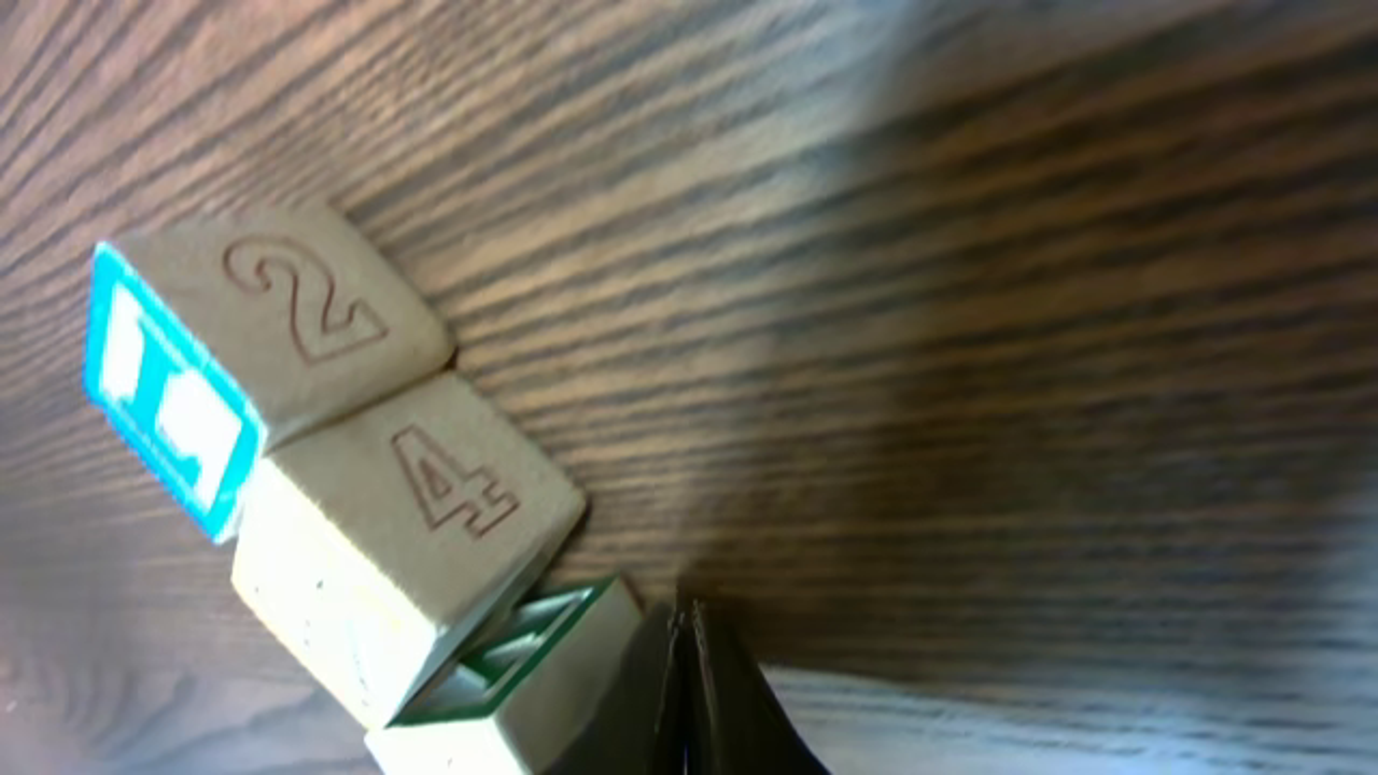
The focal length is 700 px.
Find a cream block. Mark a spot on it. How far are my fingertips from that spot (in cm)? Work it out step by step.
Where the fingertips would meet: at (681, 641), depth: about 9.5 cm
Cream block: at (414, 509), depth: about 8.5 cm
Ahead = object depth - fingertip depth = 8.5 - 9.5 = -1.0 cm
Right of the fingertips: about -3.2 cm
Down from the fingertips: about -2.0 cm
Straight-line distance = sqrt(ahead^2 + right^2 + down^2) = sqrt((-1.0)^2 + (-3.2)^2 + (-2.0)^2) = 3.9 cm
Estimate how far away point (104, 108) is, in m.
0.122
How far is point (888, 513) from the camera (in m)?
0.079
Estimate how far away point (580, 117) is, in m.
0.080
